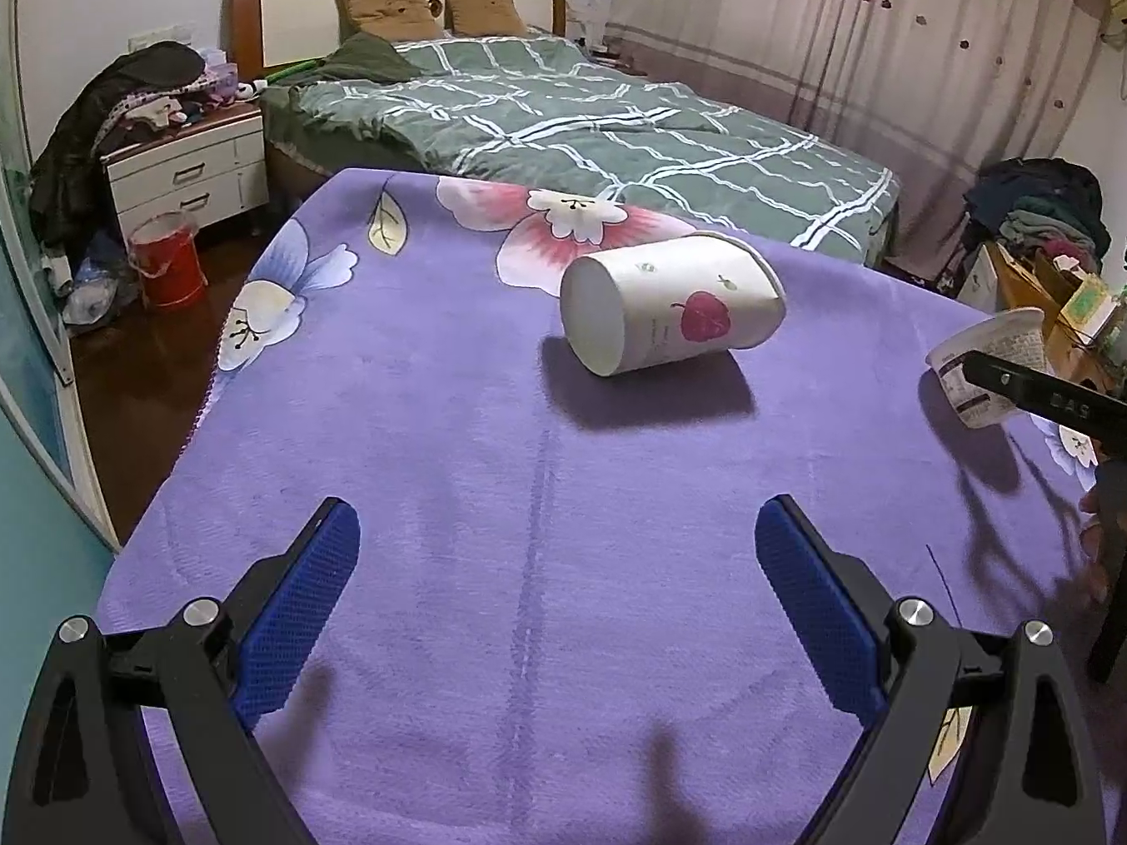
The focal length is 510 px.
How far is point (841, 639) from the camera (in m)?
0.067
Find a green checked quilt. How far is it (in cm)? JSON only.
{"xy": [516, 109], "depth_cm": 122.1}
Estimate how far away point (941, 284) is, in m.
2.190
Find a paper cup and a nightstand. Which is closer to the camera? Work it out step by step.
Paper cup: pixel (669, 301), depth ≈ 20.1 cm
Nightstand: pixel (206, 170), depth ≈ 131.7 cm
Depths: 20.1 < 131.7
Answer: paper cup
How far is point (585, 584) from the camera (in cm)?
15.3
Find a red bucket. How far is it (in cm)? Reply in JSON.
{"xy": [164, 255], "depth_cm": 118.6}
